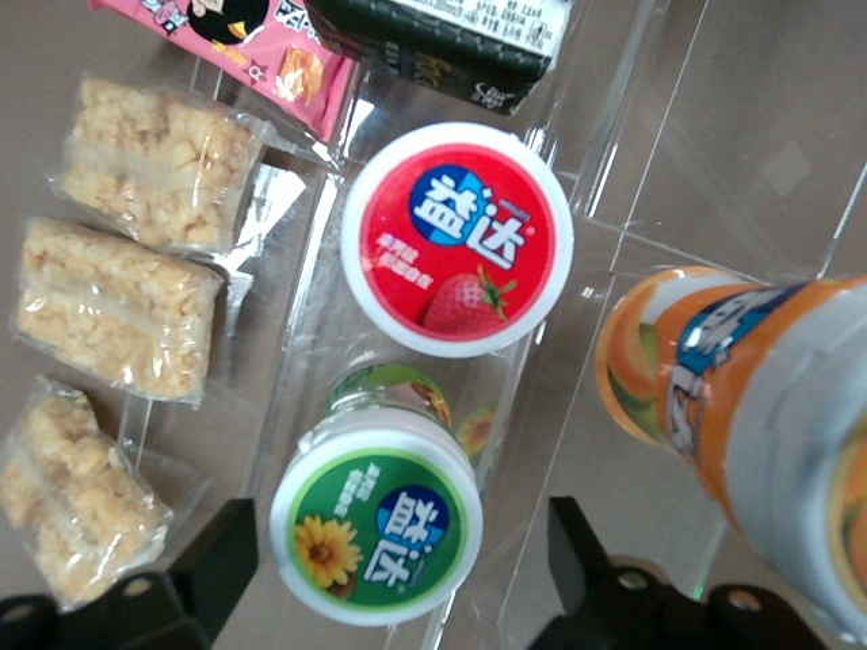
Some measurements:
Check the distance from my fingertips to the green gum seen at (375,531). In cm, please. Leave out the unit. Answer: 2.5
